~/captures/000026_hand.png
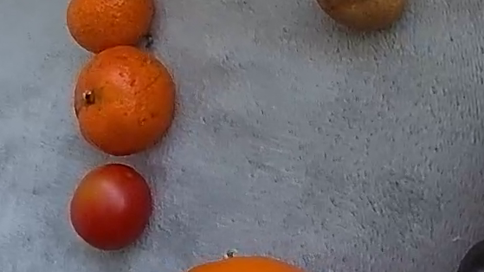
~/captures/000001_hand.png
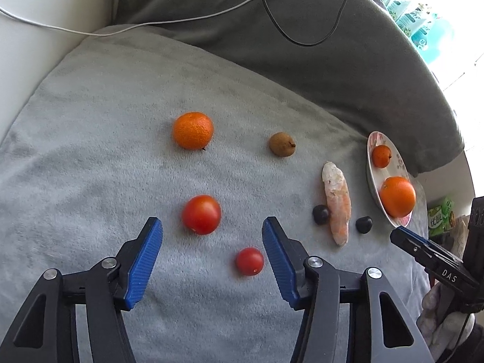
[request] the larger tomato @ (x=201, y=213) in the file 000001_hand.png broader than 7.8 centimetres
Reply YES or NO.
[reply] NO.
